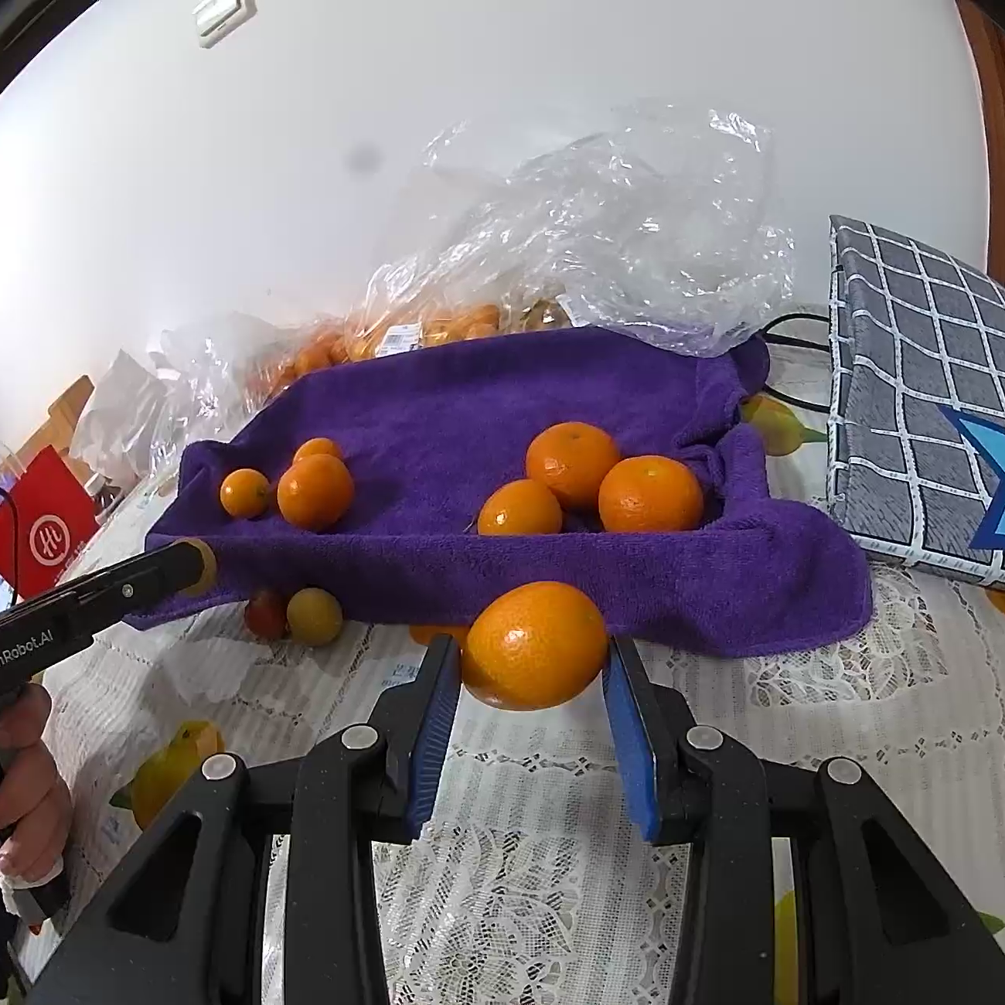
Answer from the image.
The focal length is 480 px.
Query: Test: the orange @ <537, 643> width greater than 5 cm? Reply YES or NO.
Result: NO
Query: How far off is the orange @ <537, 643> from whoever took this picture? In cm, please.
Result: 10.5 cm
